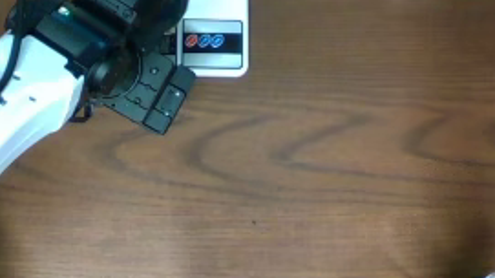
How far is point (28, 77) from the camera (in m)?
0.537
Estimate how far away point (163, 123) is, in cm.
75.7
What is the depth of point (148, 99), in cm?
74.3
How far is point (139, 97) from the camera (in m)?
0.745
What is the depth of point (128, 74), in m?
0.701
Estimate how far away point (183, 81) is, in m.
0.766
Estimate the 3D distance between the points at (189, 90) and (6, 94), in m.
0.275
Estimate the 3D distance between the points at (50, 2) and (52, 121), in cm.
8.8
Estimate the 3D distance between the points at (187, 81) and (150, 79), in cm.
3.9
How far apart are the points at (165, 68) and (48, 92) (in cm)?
22.5
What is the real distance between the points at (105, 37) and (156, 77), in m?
0.173
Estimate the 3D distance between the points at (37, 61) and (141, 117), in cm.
21.3
